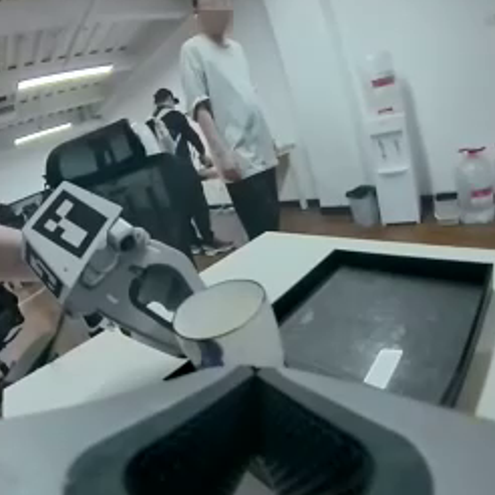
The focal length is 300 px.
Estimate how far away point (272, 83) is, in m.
3.236
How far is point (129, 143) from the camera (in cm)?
94.5
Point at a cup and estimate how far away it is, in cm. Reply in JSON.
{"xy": [228, 326], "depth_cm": 20.1}
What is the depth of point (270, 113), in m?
3.437
